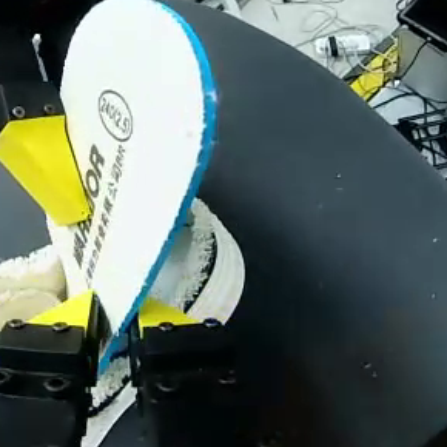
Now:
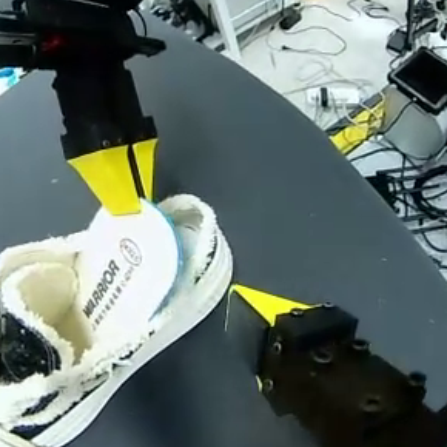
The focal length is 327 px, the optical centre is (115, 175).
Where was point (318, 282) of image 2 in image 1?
[354, 275]
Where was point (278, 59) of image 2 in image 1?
[280, 13]
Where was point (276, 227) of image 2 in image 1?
[297, 206]
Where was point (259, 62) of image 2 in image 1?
[262, 18]
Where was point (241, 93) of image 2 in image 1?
[237, 45]
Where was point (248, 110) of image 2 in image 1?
[248, 63]
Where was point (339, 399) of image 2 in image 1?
on the gripper
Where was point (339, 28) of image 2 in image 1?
out of view
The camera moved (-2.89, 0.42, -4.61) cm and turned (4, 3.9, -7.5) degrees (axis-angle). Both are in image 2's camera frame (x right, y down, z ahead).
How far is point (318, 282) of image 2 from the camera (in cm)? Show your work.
Match in image 1: (354, 275)
Lens distortion: too large to triangulate
Depth by eye ≈ 17.9 cm
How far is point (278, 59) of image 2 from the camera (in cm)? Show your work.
Match in image 1: (280, 13)
Lens distortion: too large to triangulate
Depth by eye ≈ 139.3 cm
